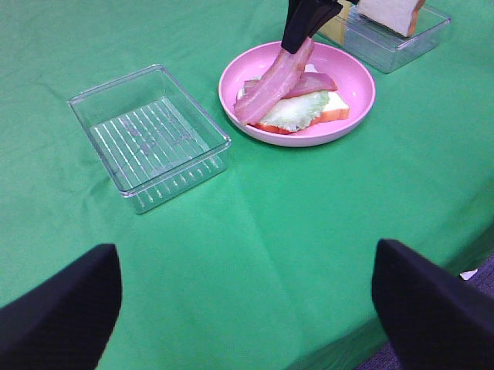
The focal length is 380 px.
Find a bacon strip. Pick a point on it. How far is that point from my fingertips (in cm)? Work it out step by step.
Where the fingertips would meet: at (245, 268), depth ~ 12.1 cm
Bacon strip: at (280, 79), depth ~ 47.3 cm
Forward = object depth - fingertip depth = 47.3 - 12.1 = 35.2 cm
Right of the fingertips ~ 4.4 cm
Down from the fingertips ~ -14.3 cm
Total distance = sqrt(forward**2 + right**2 + down**2) = sqrt(35.2**2 + 4.4**2 + (-14.3)**2) = 38.2 cm
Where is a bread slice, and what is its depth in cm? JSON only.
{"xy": [397, 15], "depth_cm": 62.4}
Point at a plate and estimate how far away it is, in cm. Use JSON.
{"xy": [352, 77], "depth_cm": 54.8}
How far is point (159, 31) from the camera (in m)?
0.68
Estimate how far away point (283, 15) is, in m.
0.70
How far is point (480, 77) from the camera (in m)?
0.56
